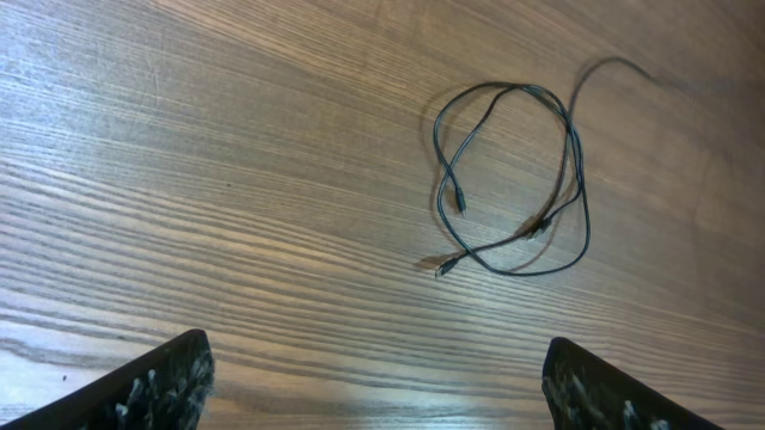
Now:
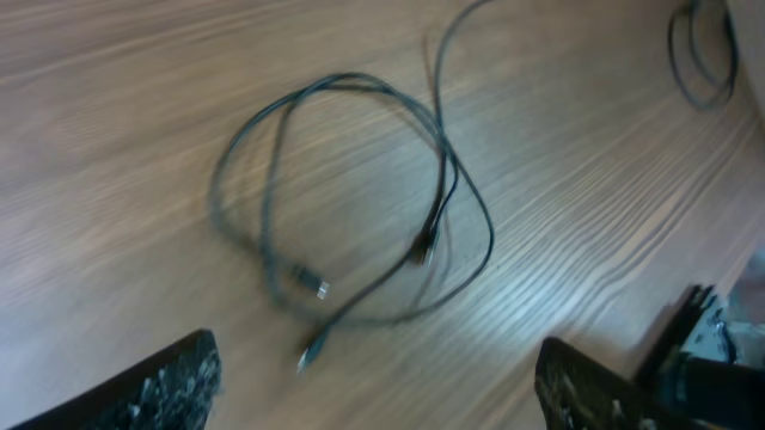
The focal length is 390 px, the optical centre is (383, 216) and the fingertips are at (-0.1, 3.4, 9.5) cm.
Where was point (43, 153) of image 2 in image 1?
[416, 34]
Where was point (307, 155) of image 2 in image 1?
[498, 137]
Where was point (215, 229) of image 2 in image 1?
[431, 130]
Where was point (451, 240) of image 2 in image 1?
[555, 236]
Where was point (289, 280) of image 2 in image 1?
[451, 193]
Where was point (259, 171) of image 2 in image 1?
[472, 122]
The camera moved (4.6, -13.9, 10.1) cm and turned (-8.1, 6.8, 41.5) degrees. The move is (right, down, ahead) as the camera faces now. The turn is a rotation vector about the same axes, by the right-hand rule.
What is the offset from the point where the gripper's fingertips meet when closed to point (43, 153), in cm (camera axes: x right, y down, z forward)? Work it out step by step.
In image 1: (416, 34)
Lens distortion: small
Corrected for the turn = (416, 34) rotated by (8.1, -6.8, -41.5) degrees = (213, 6)
Shift in x = 213 - 43 = 170 px
Pixels from centre = 213 - 383 = -170 px
Depth = (focal length · move right - pixels from centre · move ahead) / shift = (390 · 4.6 - (-170) · 10.1) / 170 = (1794 - (-1717)) / 170 = 3511 / 170 = 20.7 cm
Right of the camera ≈ -18.3 cm
Down from the camera ≈ -3.4 cm
Offset = (right, down, depth) - fingertips = (-18.3, -3.4, 20.7) - (-0.1, 3.4, 9.5) = (-18.2, -6.8, 11.2) cm
Between the fingers? no
